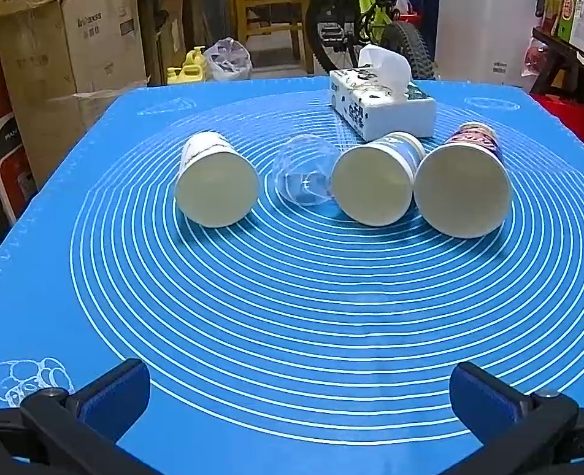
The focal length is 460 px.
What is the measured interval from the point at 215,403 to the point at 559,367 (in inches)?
8.69

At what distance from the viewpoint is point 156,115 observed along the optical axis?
0.611 meters

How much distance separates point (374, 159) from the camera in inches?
13.99

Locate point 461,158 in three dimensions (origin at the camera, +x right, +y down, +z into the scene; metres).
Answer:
(0.131, -0.063, 0.335)

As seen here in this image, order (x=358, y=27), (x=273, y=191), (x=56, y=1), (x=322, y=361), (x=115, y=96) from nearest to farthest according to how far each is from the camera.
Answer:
1. (x=322, y=361)
2. (x=273, y=191)
3. (x=56, y=1)
4. (x=115, y=96)
5. (x=358, y=27)

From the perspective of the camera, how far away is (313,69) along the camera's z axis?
2188 mm

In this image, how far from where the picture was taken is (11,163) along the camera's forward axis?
1126 mm

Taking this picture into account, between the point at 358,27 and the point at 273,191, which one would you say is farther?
the point at 358,27

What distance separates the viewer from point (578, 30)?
0.970 metres

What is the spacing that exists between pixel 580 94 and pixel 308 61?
54.21 inches

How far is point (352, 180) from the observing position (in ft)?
1.224

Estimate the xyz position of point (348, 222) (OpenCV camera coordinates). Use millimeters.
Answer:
(48, -13, 390)

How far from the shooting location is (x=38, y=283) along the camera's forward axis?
0.336 metres

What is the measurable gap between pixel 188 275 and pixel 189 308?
0.036 metres

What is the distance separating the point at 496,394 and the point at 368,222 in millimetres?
281

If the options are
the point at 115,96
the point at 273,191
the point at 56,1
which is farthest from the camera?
the point at 115,96

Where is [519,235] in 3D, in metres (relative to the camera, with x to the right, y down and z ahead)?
(0.199, -0.003, 0.368)

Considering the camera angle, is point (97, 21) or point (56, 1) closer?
point (56, 1)

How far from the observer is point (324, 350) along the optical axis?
0.281 meters

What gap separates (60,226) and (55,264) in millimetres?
61

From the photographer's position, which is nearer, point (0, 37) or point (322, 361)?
point (322, 361)

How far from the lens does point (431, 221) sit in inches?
14.61

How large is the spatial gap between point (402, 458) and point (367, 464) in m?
0.019
